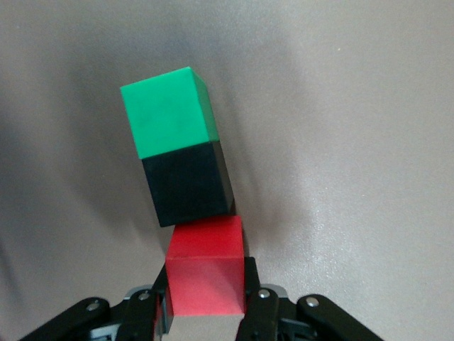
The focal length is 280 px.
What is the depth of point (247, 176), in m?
0.16
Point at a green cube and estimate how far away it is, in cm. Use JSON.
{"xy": [170, 110], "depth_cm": 12.1}
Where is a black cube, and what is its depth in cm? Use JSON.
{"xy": [190, 181], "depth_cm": 12.6}
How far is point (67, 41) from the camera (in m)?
0.16
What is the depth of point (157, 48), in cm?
15.7
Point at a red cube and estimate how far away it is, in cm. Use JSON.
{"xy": [206, 266], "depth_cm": 12.8}
